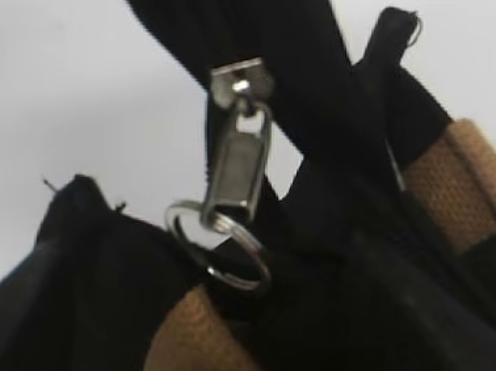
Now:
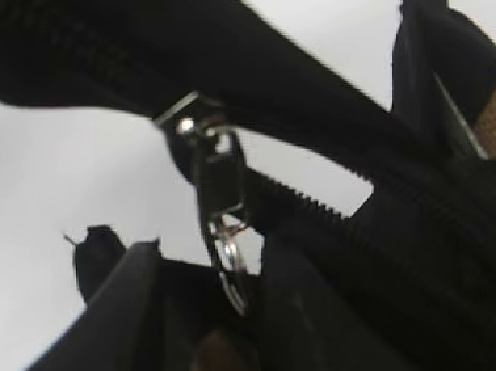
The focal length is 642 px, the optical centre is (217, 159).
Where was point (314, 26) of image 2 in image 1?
hidden
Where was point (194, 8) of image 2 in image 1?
out of view
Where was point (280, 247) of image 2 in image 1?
on the gripper
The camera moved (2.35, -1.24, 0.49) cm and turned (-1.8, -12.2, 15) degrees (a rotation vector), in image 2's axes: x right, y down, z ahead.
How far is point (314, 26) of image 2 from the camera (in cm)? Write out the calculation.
Match in image 1: hidden, so can't triangulate
Depth ≈ 34.9 cm
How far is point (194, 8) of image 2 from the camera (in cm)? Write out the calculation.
Match in image 1: out of view, so can't triangulate
Depth ≈ 8.0 cm
